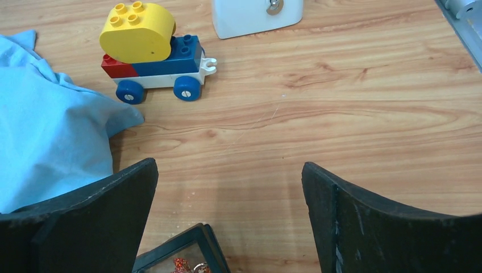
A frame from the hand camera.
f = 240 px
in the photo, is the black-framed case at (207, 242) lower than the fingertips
Yes.
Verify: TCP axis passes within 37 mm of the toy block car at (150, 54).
no
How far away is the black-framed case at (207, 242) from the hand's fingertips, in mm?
It measures 54 mm.
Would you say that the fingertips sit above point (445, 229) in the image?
Yes.
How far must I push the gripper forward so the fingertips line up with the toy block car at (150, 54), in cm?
Approximately 11.6 cm.
